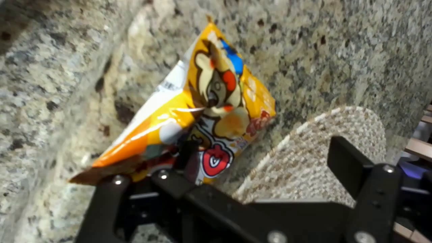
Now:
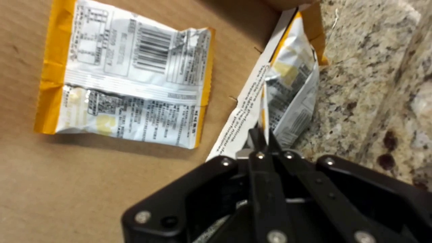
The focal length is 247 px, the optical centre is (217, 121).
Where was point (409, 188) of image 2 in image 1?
on the gripper
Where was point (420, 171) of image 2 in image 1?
[123, 95]
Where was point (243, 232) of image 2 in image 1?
on the gripper
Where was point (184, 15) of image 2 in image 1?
out of view
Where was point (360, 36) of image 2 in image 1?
out of view
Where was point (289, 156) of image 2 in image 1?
on the gripper
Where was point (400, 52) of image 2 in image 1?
out of view
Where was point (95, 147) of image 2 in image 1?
out of view
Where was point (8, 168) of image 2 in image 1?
out of view
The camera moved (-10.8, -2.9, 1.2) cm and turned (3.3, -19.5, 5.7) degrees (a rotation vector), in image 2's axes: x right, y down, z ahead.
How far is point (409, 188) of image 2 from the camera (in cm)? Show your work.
Match in image 1: it moves with the camera, so can't triangulate
Depth by eye ≈ 10.0 cm
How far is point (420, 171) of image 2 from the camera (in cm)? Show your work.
Match in image 1: (123, 95)
Lens distortion: small
With the camera's turn undone = (123, 95) rotated by (-3.3, 19.5, -5.7) degrees = (210, 115)
Parallax in x = 210 − 420 = -210 px
Pixels from centre = 210 − 217 = -7 px
Depth = (focal length × move right − pixels from centre × move ahead) / parallax = (247 × (-10.8) − (-7) × 1.2) / (-210) = (-2667.6 − (-8.4)) / (-210) = -2659.2 / (-210) = 12.7 cm
